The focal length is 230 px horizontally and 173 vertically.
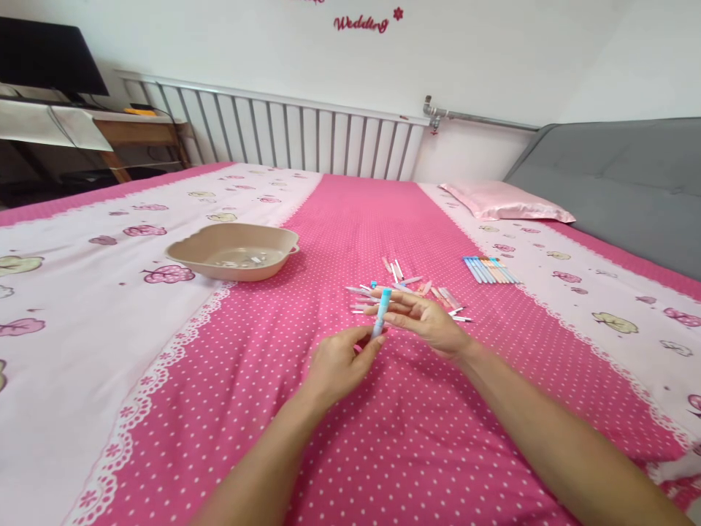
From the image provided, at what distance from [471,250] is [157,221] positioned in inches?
37.65

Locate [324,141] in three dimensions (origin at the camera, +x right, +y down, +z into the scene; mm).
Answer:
(-173, -1113, 1655)

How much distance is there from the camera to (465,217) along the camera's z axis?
41.33 inches

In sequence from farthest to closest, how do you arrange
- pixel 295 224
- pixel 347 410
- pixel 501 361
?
1. pixel 295 224
2. pixel 347 410
3. pixel 501 361

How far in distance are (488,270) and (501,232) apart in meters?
0.448

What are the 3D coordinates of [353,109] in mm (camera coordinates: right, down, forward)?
(23, -1277, 1476)

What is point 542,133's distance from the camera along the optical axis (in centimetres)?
135.9

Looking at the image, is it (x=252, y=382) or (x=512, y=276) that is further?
(x=512, y=276)

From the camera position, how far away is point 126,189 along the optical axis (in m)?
1.005

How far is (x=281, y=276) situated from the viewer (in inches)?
20.83

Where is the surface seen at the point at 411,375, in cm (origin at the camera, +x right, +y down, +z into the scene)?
(8.6, 21.1, 31.2)

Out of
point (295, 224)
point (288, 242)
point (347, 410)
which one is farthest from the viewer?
point (295, 224)

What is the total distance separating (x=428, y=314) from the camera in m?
0.266

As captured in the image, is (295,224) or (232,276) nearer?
(232,276)

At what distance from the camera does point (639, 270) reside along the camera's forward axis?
0.637 meters

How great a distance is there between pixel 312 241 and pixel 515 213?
1.002 metres

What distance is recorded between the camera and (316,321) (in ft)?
1.340

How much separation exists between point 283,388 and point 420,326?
0.201m

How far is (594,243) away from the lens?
832 millimetres

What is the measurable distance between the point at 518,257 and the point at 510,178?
134.7 cm

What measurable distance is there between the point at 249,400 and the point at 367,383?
0.465 ft

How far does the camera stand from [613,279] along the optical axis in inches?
23.17

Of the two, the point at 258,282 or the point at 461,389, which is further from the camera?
the point at 258,282
